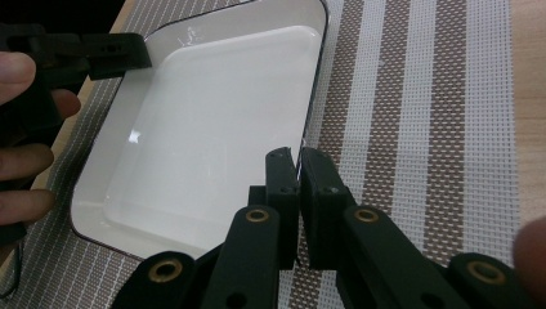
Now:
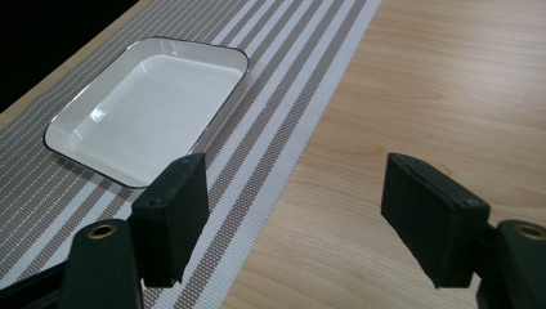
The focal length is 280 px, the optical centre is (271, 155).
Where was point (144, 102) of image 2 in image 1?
[181, 123]
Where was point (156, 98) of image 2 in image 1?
[195, 112]
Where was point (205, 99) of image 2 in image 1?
[269, 88]
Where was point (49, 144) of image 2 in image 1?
[82, 232]
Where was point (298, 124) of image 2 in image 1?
[468, 70]
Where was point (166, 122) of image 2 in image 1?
[225, 144]
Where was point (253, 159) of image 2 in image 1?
[410, 163]
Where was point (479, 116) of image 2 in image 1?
out of view
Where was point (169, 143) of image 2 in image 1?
[243, 176]
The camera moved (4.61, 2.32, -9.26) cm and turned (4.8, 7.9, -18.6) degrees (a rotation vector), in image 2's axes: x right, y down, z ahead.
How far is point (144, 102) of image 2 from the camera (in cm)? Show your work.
Same point in image 1: (181, 123)
Lens distortion: small
With the camera's turn undone = (181, 123) rotated by (-4.8, -7.9, 18.6) degrees = (150, 111)
Disparity in y = 111 − 102 = 9 px, too small to triangulate
Estimated depth ≈ 26.2 cm
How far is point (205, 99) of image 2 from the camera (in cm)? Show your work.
Same point in image 1: (269, 88)
Lens distortion: small
With the camera's turn undone = (269, 88) rotated by (-4.8, -7.9, 18.6) degrees = (249, 108)
Disparity in x = 249 − 205 = 44 px
Pixels from centre = 249 − 271 = -22 px
Depth = (focal length × move right − pixels from centre × move ahead) ÷ disparity = (280 × 4.61 − (-22) × (-9.26)) ÷ 44 = (1290.8 − 203.72) ÷ 44 = 1087.08 ÷ 44 = 24.7 cm
